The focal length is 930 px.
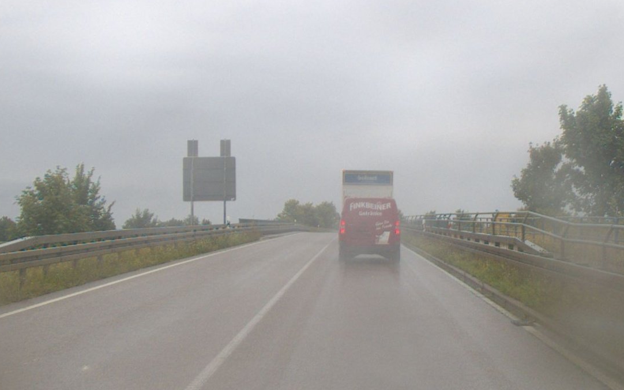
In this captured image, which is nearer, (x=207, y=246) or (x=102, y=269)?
(x=102, y=269)

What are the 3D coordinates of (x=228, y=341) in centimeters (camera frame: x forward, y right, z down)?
(1063, -95, 158)

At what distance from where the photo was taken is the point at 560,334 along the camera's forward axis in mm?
10977

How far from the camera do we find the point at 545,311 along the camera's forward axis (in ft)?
43.8

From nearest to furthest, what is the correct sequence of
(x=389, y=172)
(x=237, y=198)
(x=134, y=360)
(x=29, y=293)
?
(x=134, y=360) → (x=29, y=293) → (x=389, y=172) → (x=237, y=198)

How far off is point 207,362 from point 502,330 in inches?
173

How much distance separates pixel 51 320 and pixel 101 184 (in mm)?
40810

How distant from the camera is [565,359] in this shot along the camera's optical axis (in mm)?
9445

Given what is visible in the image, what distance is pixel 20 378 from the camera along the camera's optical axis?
8246 mm

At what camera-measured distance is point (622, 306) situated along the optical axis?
1165 centimetres

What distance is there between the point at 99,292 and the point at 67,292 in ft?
1.99

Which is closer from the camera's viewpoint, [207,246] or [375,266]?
[375,266]

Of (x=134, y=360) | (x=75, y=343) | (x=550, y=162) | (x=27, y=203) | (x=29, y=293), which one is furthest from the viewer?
(x=550, y=162)

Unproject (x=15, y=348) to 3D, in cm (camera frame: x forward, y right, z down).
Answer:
(1019, -317, 156)

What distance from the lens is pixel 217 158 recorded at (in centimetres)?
5364

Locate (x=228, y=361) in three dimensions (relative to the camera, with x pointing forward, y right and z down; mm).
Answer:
(9413, -841, 1592)

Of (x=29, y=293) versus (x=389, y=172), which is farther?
(x=389, y=172)

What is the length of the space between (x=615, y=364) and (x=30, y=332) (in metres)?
6.84

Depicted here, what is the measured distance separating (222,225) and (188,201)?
8.53 m

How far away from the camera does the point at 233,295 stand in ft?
54.3

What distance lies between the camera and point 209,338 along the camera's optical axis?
36.5 feet

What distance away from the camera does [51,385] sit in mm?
8155

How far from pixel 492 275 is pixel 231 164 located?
35.8m
